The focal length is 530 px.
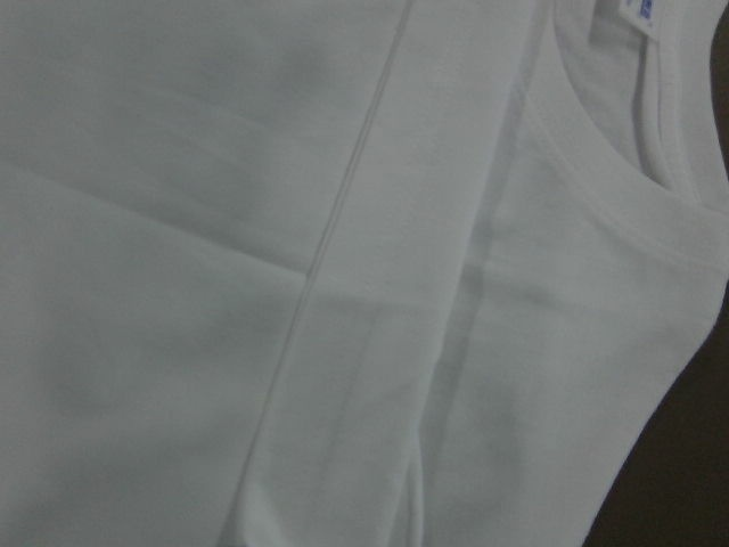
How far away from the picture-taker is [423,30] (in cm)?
19.5

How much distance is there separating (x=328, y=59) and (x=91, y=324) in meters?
0.118

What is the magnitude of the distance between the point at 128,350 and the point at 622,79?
0.208m

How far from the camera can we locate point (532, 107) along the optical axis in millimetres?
200

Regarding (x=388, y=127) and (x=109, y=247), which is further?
(x=388, y=127)

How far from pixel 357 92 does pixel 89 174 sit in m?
0.093

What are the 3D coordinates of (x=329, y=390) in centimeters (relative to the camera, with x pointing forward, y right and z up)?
(16.9, -1.2, -3.8)

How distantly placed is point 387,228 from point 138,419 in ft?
0.324

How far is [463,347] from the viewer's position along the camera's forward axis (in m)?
0.180

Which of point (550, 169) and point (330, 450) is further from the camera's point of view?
point (550, 169)

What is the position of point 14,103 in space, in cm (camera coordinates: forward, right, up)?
(16.5, -11.1, 5.3)

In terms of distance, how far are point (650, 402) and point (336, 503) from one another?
118 mm

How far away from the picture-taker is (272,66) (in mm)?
183

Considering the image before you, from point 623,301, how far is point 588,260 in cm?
2.0

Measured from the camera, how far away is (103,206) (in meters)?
0.165

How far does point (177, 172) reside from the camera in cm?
17.1

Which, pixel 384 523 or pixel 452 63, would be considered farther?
pixel 452 63

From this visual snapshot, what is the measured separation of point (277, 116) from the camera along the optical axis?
0.180 m

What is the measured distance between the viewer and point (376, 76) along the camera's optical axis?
7.44 inches

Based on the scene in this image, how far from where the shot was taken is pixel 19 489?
5.87 inches

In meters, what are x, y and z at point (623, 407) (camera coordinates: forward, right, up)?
(0.188, 0.092, -0.049)
